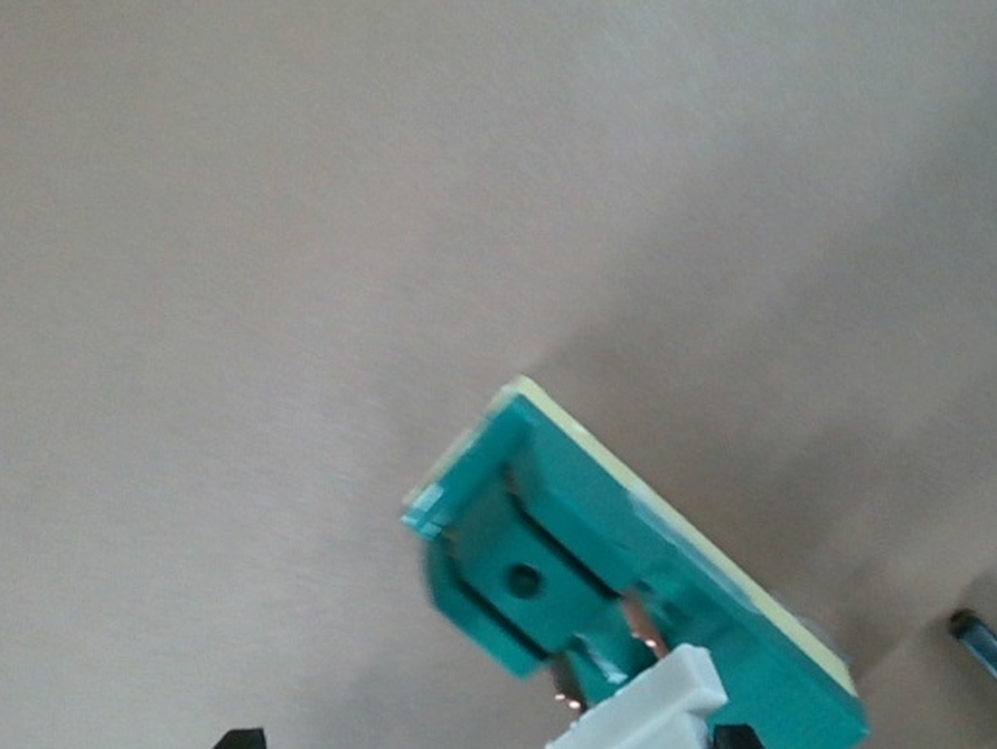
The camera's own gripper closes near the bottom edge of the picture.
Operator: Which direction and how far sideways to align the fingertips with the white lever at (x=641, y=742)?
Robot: Right by 31 mm
